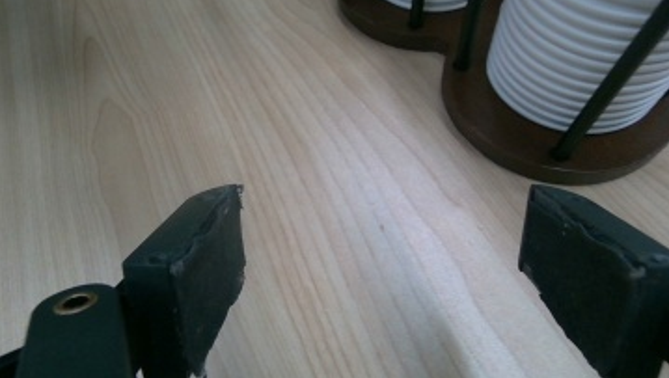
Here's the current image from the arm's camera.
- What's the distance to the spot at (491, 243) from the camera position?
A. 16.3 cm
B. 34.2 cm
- A
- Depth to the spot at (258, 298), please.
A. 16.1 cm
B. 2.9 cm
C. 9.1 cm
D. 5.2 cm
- A
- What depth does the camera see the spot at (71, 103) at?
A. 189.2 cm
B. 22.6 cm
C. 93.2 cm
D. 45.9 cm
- B
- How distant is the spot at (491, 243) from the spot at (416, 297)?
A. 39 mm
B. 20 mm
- A
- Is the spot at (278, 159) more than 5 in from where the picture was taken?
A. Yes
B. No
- A
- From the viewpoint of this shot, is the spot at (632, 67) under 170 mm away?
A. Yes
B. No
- A
